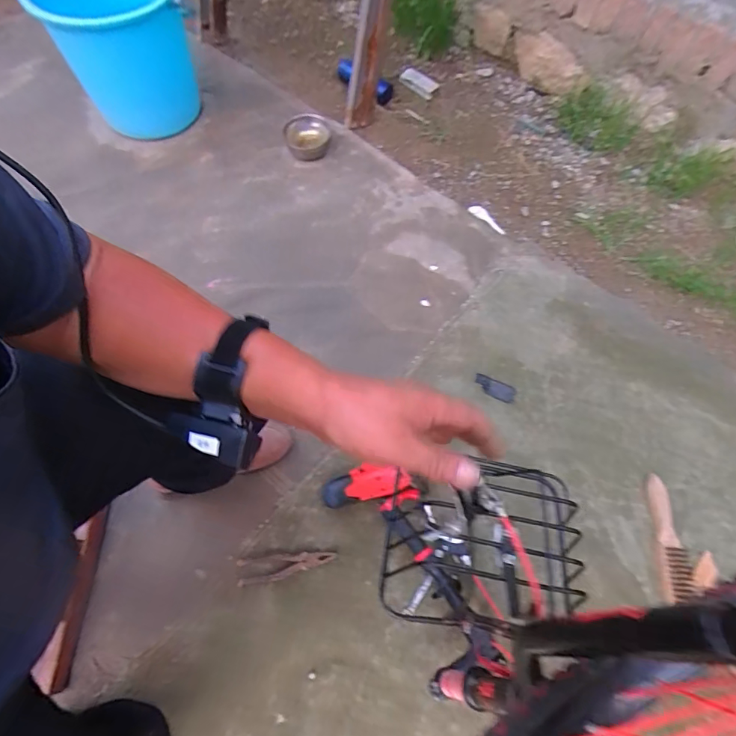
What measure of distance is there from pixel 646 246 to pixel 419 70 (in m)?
0.961

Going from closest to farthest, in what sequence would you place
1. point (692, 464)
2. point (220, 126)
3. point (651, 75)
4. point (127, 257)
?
point (127, 257), point (692, 464), point (651, 75), point (220, 126)

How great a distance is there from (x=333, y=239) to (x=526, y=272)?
48.6 centimetres

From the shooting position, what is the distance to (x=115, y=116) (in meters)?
1.217

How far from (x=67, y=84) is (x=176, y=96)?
50.8cm

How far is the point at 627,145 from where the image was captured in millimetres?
1242

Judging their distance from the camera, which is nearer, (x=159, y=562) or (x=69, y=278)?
(x=69, y=278)

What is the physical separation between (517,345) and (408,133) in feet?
2.569

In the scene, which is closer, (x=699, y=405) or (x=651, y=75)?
(x=699, y=405)

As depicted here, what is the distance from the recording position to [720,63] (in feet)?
3.212

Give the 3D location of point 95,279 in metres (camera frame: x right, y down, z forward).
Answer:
(-0.198, -0.064, 0.320)

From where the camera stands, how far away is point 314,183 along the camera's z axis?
3.956 ft

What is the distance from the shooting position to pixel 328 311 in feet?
3.407

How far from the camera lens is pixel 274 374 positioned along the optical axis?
1.076ft

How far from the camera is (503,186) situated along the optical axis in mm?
1217

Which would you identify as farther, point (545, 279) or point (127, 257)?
point (545, 279)

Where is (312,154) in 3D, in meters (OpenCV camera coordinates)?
(-0.156, -0.600, 1.242)

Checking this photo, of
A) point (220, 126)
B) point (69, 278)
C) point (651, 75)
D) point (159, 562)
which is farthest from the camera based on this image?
point (220, 126)

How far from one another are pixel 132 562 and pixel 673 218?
1450 millimetres

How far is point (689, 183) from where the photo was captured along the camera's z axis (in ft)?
3.861

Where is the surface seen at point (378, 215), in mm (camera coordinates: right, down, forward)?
(28, -399, 1158)

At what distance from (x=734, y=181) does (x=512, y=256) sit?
24.65 inches

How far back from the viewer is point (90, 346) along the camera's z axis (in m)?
0.334
